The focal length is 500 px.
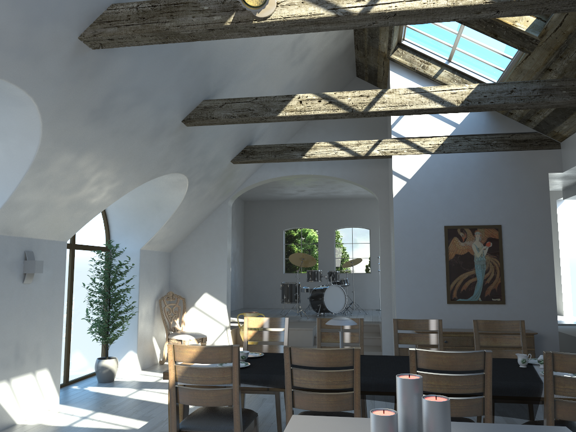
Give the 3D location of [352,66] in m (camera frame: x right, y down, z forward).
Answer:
(1.04, -2.40, 8.00)

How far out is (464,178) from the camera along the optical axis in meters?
6.82

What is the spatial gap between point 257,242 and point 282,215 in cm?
101

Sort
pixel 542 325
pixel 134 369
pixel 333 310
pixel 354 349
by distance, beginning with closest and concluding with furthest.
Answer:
pixel 354 349
pixel 542 325
pixel 134 369
pixel 333 310

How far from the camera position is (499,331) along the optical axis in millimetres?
4716

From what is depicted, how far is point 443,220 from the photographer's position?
6.80 meters

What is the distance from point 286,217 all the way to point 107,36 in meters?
10.4

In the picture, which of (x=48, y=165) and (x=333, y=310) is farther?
(x=333, y=310)

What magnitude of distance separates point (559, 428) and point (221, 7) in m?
3.03

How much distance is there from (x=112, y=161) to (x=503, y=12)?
3763 mm

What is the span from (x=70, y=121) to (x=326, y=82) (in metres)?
4.50

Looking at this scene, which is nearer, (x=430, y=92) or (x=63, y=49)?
(x=63, y=49)

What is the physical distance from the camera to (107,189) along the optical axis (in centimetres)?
544

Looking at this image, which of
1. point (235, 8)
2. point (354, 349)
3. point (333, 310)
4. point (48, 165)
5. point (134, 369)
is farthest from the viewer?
point (333, 310)

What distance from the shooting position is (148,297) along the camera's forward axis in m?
7.78

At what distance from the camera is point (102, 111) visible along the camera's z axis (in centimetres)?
434

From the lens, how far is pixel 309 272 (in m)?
11.1

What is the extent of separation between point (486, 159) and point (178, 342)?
5.33m

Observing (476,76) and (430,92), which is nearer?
(430,92)

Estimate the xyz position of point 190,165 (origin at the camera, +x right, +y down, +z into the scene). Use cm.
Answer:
(-127, -66, 651)

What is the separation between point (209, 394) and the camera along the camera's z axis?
310 cm

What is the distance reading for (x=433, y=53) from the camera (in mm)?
6918

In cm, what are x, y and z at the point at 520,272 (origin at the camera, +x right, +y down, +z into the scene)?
(305, 74, 657)
